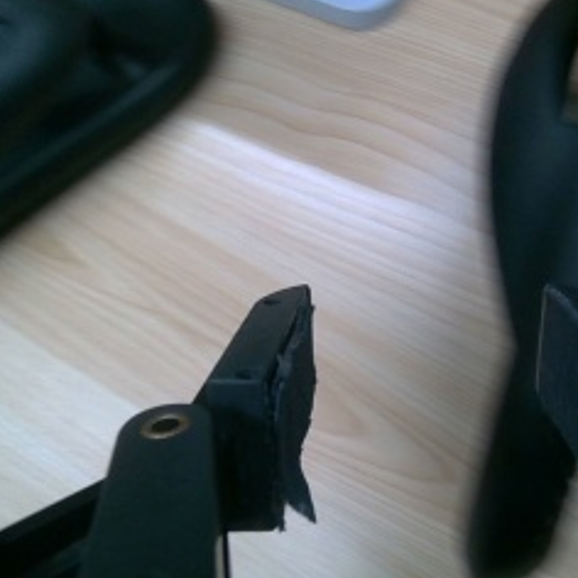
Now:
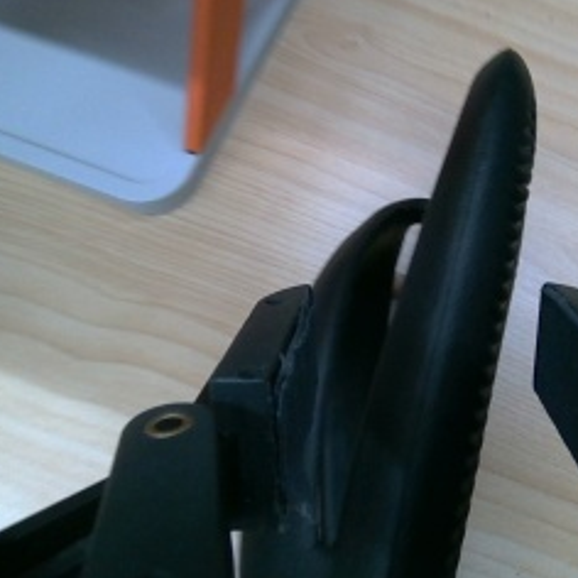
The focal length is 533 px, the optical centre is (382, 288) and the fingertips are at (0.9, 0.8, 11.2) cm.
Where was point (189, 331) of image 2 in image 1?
[391, 117]
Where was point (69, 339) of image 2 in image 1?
[294, 117]
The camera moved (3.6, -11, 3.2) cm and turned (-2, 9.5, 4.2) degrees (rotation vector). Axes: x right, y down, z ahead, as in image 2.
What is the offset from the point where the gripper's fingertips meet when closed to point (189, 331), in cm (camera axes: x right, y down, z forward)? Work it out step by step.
In image 1: (391, 117)
Lens distortion: small
Corrected for the turn = (391, 117) rotated by (2, -9.5, -4.2) degrees = (288, 97)
Parallax in y = 97 - 331 = -234 px
Pixels from centre = 97 - 288 = -191 px
Depth = (focal length * move down - pixels from centre * move ahead) / parallax = (533 * (-11) - (-191) * 3.2) / (-234) = (-5863 - (-611.2)) / (-234) = -5251.8 / (-234) = 22.4 cm
Right of the camera = (x - centre x) * depth / focal length = (189 - 382) * 22.4 / 533 = -8.1 cm
Down from the camera = (y - centre y) * depth / focal length = (331 - 288) * 22.4 / 533 = 1.8 cm
Offset = (right, down, depth) - fingertips = (-8.1, 1.8, 22.4) - (0.9, 0.8, 11.2) = (-9.0, 1.0, 11.2) cm
Would the fingertips close on that exact spot? no
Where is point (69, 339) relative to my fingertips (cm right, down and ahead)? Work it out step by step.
In image 1: (294, 117)
Lens distortion: small
Corrected for the turn = (294, 117) rotated by (2, -9.5, -4.2) degrees = (184, 99)
Parallax in y = 99 - 339 = -240 px
Pixels from centre = 99 - 288 = -189 px
Depth = (focal length * move down - pixels from centre * move ahead) / parallax = (533 * (-11) - (-189) * 3.2) / (-240) = (-5863 - (-604.8)) / (-240) = -5258.2 / (-240) = 21.9 cm
Right of the camera = (x - centre x) * depth / focal length = (69 - 382) * 21.9 / 533 = -12.9 cm
Down from the camera = (y - centre y) * depth / focal length = (339 - 288) * 21.9 / 533 = 2.1 cm
Offset = (right, down, depth) - fingertips = (-12.9, 2.1, 21.9) - (0.9, 0.8, 11.2) = (-13.8, 1.3, 10.7) cm
Would the fingertips close on that exact spot? no
